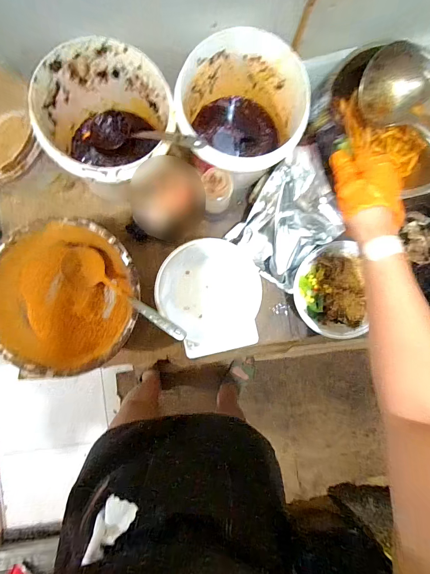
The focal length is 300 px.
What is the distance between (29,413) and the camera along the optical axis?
1.53 metres

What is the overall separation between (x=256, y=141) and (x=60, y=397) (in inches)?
60.06

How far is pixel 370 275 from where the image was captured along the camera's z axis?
343mm

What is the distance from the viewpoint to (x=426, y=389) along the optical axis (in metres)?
0.30

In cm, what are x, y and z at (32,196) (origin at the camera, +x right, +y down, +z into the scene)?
(-35.3, -17.5, 57.5)

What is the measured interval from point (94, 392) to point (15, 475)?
572mm

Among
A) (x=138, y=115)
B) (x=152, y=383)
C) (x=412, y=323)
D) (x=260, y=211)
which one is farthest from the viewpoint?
(x=152, y=383)

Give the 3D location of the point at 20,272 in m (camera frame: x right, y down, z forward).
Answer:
(-0.348, -0.025, 0.532)

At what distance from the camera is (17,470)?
1.49 meters

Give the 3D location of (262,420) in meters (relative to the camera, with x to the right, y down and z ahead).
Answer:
(0.236, 0.665, 1.484)

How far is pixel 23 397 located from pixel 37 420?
13.7cm

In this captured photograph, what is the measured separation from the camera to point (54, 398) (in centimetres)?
152.0

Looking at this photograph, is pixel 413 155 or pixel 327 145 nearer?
pixel 327 145

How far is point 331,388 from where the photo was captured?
4.728 feet

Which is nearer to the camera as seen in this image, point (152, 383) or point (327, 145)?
point (327, 145)

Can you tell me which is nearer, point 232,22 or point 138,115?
point 138,115

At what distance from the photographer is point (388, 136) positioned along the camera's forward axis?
0.54 meters

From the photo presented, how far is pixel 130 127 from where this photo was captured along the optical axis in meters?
0.55

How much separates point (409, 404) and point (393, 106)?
51.0cm

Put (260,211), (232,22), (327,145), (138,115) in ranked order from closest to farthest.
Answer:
(327,145) < (260,211) < (138,115) < (232,22)

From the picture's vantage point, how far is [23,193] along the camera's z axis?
22.50 inches

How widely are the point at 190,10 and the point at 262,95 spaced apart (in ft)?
0.86

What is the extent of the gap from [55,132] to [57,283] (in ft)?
0.86
